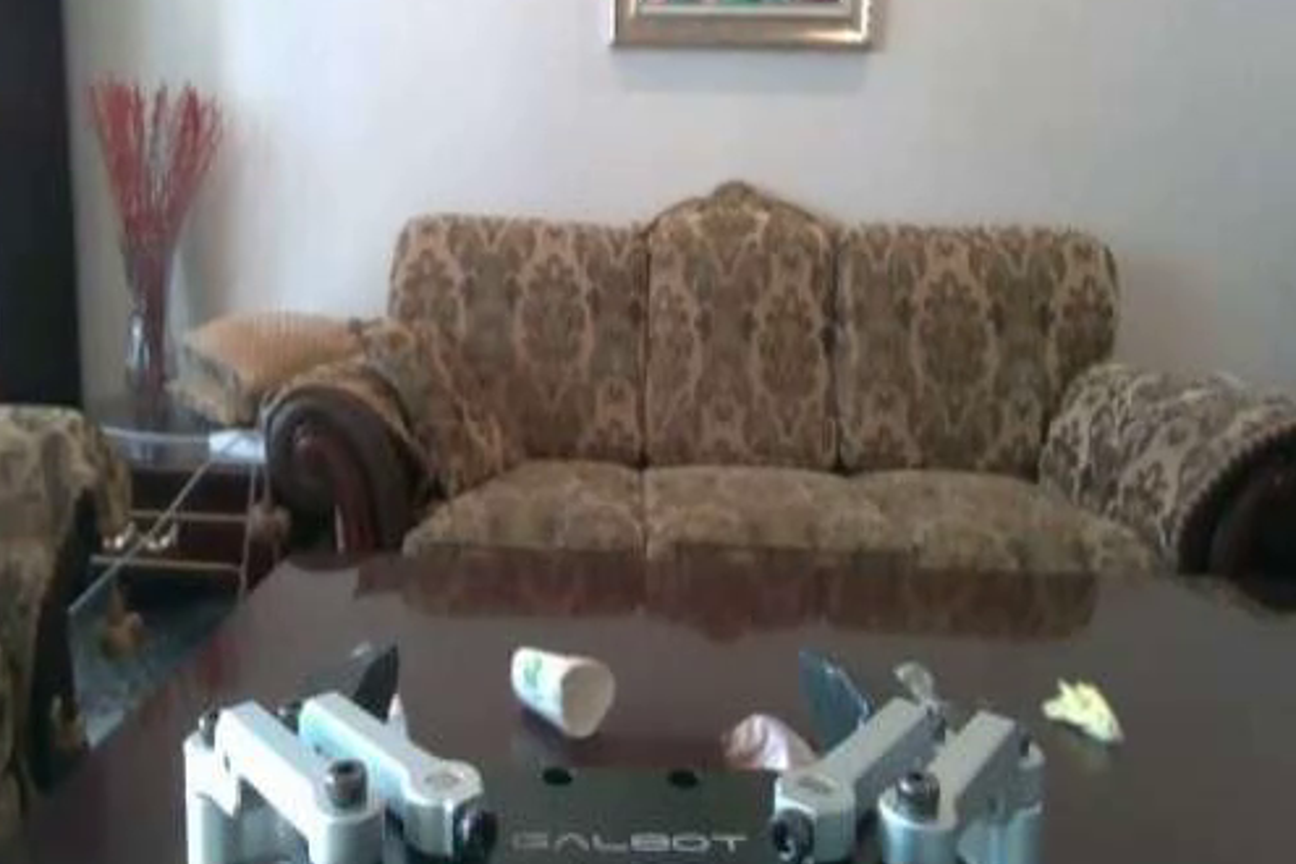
Q1. Longest side of the paper cup @ (561, 684) — how long in millimeters? Digits only.
A1. 123

Q2. I want to know how far the paper cup @ (561, 684) is from the camera. In millimeters, please. Digits only.
A2. 908

